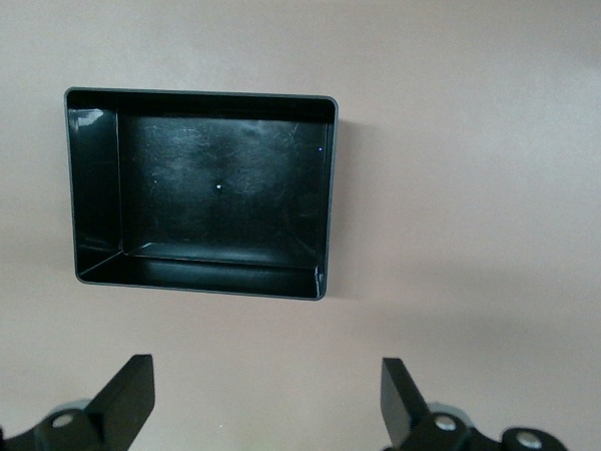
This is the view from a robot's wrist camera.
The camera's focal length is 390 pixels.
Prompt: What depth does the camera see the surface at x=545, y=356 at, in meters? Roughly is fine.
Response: Roughly 0.56 m from the viewpoint.

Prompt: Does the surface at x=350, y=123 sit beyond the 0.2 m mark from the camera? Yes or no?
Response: yes

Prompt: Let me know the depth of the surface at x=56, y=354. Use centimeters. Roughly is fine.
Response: About 61 cm.

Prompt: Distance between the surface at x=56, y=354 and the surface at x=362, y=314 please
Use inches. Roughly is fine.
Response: My estimate is 19 in.

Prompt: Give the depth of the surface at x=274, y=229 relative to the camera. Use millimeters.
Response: Depth: 556 mm.

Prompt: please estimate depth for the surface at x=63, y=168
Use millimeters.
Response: The surface at x=63, y=168 sits about 567 mm away.

